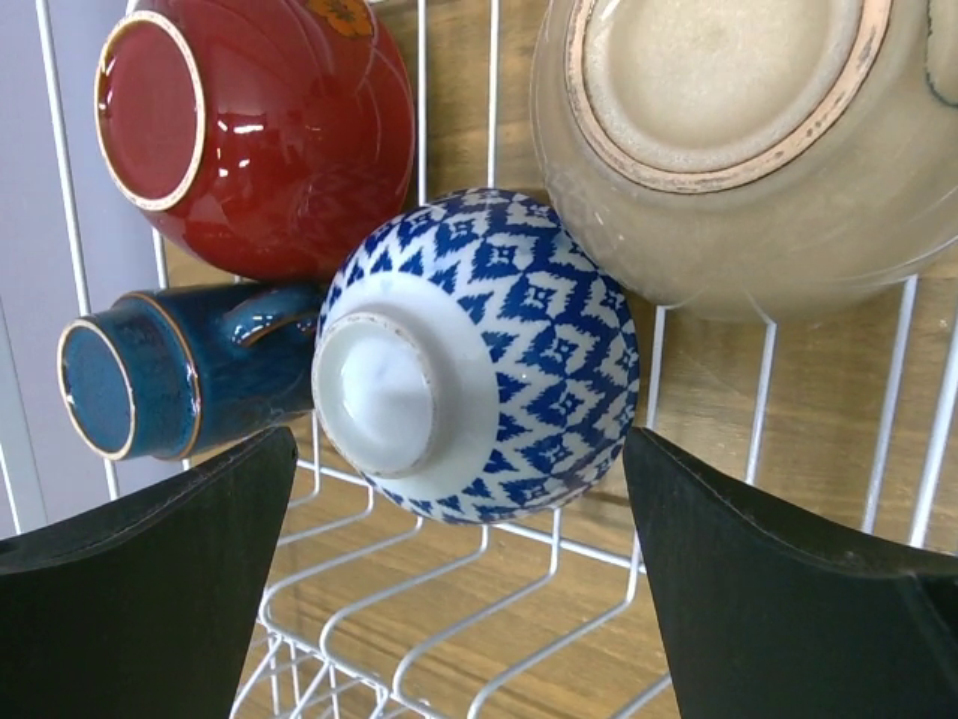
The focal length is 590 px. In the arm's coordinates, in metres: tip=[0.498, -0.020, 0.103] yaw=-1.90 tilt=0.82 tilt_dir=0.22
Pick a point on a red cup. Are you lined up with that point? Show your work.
Red cup: pixel (258, 128)
Spot straight below the gripper: (473, 431)
Gap right in the picture ~ -0.077 m
Gap up in the picture ~ 0.085 m
Picture right, in the arm's axes = (cos(yaw), sin(yaw)) = (cos(-1.90), sin(-1.90)) = (-0.323, -0.946)
Picture up, in the arm's axes = (-sin(yaw), cos(yaw)) = (0.946, -0.323)
Move = gap right * picture right + gap up * picture up = -0.077 * (-0.323, -0.946) + 0.085 * (0.946, -0.323) = (0.105, 0.045) m
New position = tip + move = (0.498, -0.020) + (0.105, 0.045) = (0.603, 0.025) m
Distance to move = sqrt(0.105**2 + 0.045**2) = 0.114 m
Lined up (within 0.02 m)? 0.114 >= 0.02, so no
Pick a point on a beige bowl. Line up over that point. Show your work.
Beige bowl: pixel (750, 156)
Spot straight below the gripper: (473, 431)
Gap right in the picture ~ 0.064 m
Gap up in the picture ~ 0.064 m
Picture right, in the arm's axes = (cos(yaw), sin(yaw)) = (cos(-1.90), sin(-1.90)) = (-0.323, -0.946)
Picture up, in the arm's axes = (-sin(yaw), cos(yaw)) = (0.946, -0.323)
Move = gap right * picture right + gap up * picture up = 0.064 * (-0.323, -0.946) + 0.064 * (0.946, -0.323) = (0.040, -0.081) m
New position = tip + move = (0.498, -0.020) + (0.040, -0.081) = (0.538, -0.101) m
Distance to move = sqrt(0.040**2 + (-0.081)**2) = 0.090 m
Lined up already (within 0.02 m)? 0.090 >= 0.02, so no
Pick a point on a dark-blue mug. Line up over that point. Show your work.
Dark-blue mug: pixel (174, 373)
Spot straight below the gripper: (473, 431)
Gap right in the picture ~ -0.110 m
Gap up in the picture ~ 0.008 m
Picture right, in the arm's axes = (cos(yaw), sin(yaw)) = (cos(-1.90), sin(-1.90)) = (-0.323, -0.946)
Picture up, in the arm's axes = (-sin(yaw), cos(yaw)) = (0.946, -0.323)
Move = gap right * picture right + gap up * picture up = -0.110 * (-0.323, -0.946) + 0.008 * (0.946, -0.323) = (0.043, 0.101) m
New position = tip + move = (0.498, -0.020) + (0.043, 0.101) = (0.541, 0.081) m
Distance to move = sqrt(0.043**2 + 0.101**2) = 0.110 m
Lined up already (within 0.02 m)? 0.110 >= 0.02, so no
